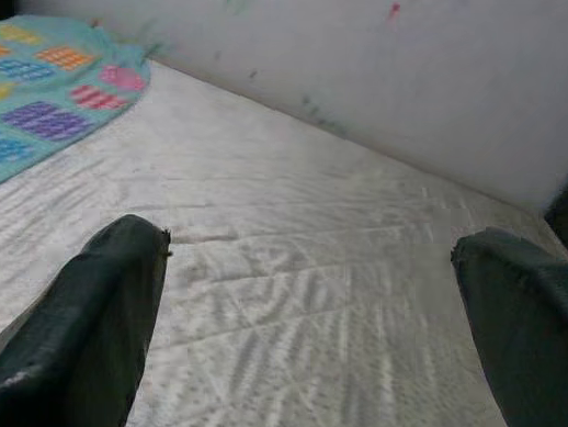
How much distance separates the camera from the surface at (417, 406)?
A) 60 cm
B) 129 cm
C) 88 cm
A) 60 cm
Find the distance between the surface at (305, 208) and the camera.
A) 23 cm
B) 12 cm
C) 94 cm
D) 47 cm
C) 94 cm
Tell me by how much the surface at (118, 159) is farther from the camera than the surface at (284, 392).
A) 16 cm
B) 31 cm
B) 31 cm
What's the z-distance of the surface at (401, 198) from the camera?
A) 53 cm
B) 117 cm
B) 117 cm
